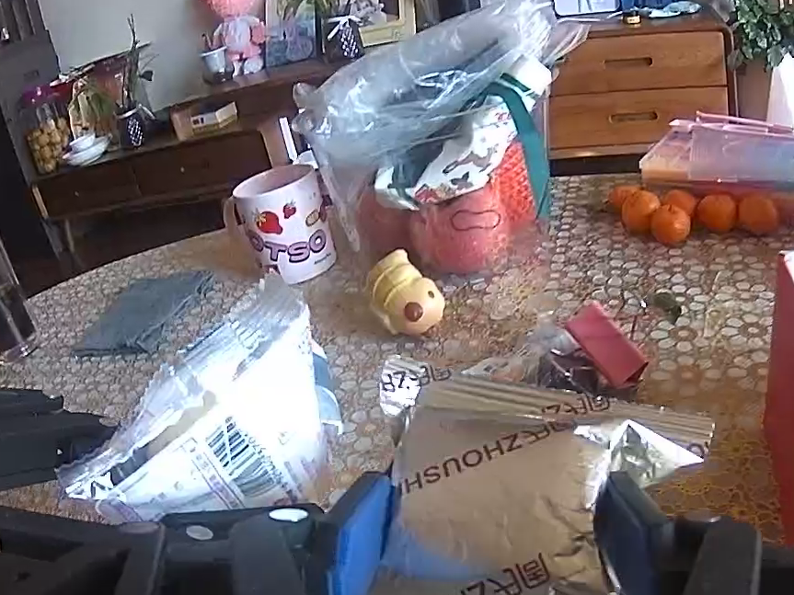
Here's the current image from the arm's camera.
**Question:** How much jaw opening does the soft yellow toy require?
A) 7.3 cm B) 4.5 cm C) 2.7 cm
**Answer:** B

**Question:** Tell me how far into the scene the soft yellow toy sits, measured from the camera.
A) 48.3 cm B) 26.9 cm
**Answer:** A

